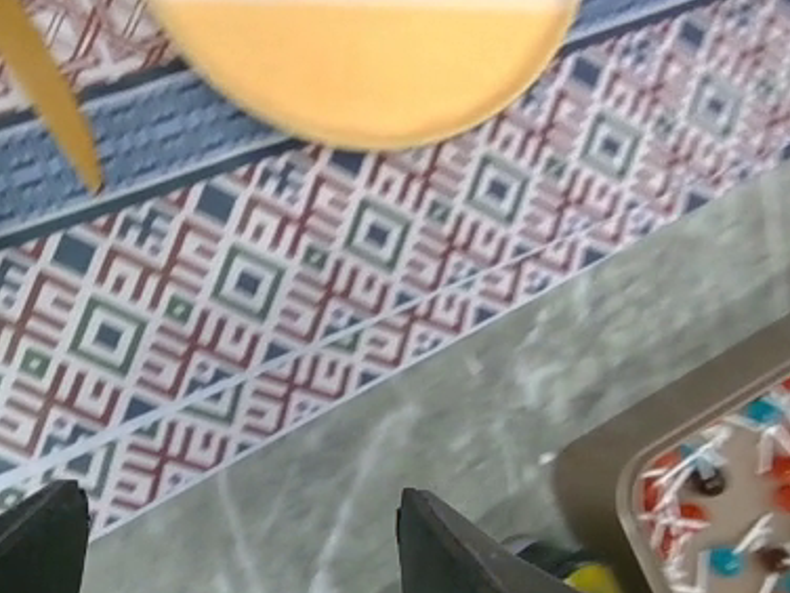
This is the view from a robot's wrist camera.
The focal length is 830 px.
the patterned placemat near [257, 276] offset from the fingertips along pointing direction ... 181 millimeters
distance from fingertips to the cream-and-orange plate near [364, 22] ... 273 millimeters
